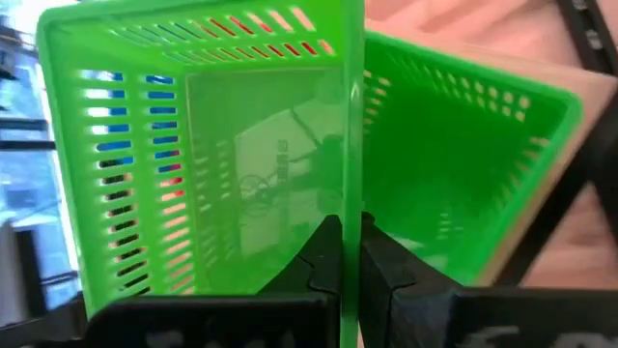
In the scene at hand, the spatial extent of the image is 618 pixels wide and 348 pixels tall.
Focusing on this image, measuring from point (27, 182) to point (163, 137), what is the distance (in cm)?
297.1

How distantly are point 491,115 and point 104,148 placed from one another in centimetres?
21.3

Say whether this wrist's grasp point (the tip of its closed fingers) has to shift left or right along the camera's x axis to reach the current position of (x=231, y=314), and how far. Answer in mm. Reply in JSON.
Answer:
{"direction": "left", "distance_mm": 20}

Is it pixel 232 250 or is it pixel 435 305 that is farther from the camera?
pixel 232 250

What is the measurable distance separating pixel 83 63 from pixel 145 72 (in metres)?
0.03

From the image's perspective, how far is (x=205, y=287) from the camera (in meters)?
0.19

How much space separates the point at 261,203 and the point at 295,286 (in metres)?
0.12

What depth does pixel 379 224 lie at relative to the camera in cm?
24.3

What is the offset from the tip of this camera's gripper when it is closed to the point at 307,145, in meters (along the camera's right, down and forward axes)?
(-0.014, -0.034, 0.059)

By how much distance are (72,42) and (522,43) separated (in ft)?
1.17

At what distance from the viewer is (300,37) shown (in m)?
0.14

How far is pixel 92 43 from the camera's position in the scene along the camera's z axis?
5.39 inches

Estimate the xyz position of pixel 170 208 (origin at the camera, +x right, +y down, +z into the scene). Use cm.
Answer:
(-8.1, 1.9, 17.6)

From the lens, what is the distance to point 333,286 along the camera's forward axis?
61 mm

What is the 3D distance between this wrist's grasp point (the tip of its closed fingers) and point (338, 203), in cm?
5.8

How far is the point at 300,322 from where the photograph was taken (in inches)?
1.38

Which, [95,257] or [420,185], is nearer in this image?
[95,257]

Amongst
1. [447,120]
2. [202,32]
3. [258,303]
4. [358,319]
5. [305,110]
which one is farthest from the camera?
[447,120]

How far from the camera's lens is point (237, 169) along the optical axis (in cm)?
18.0

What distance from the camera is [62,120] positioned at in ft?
0.43

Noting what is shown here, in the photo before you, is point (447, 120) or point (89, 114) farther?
point (447, 120)

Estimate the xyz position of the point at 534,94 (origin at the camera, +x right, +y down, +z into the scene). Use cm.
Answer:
(9.1, -3.3, 12.8)

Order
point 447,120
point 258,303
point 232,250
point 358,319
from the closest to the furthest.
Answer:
point 258,303
point 358,319
point 232,250
point 447,120

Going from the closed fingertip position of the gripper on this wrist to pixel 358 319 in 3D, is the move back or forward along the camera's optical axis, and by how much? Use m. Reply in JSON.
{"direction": "back", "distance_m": 0.022}

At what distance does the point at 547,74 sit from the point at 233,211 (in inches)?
7.64

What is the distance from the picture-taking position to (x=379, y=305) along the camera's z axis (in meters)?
0.07

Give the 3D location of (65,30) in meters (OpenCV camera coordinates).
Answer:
(-0.103, -0.059, 0.128)
